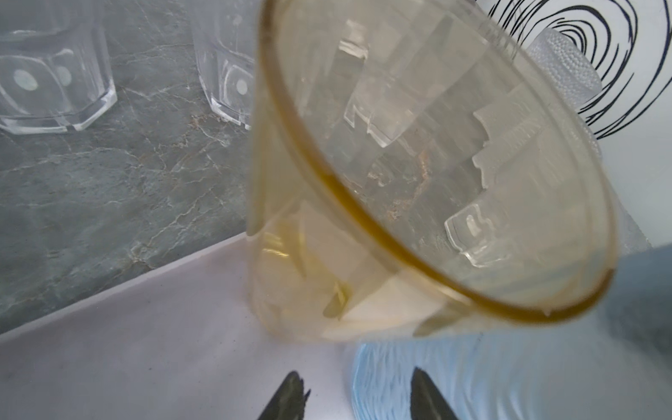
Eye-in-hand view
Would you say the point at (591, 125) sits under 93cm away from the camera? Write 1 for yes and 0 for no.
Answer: 1
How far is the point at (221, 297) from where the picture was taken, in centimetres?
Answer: Estimated at 15.6cm.
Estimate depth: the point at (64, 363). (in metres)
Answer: It's about 0.125m away.
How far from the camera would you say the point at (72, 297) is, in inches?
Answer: Roughly 5.4in from the viewpoint.
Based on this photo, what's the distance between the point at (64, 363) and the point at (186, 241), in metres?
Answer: I'd say 0.065m.
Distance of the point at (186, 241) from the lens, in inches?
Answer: Somewhere near 6.4in.
